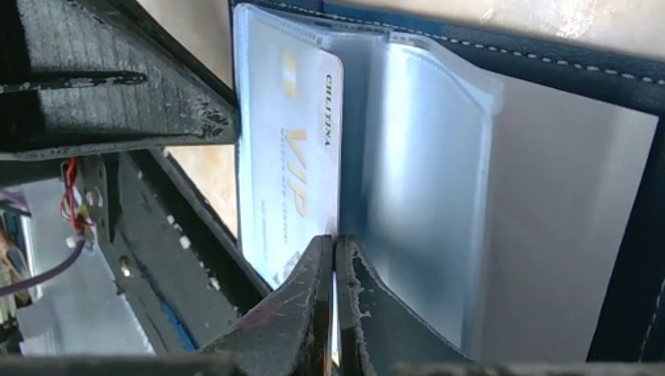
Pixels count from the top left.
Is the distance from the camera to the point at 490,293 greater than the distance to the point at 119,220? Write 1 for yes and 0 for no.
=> 0
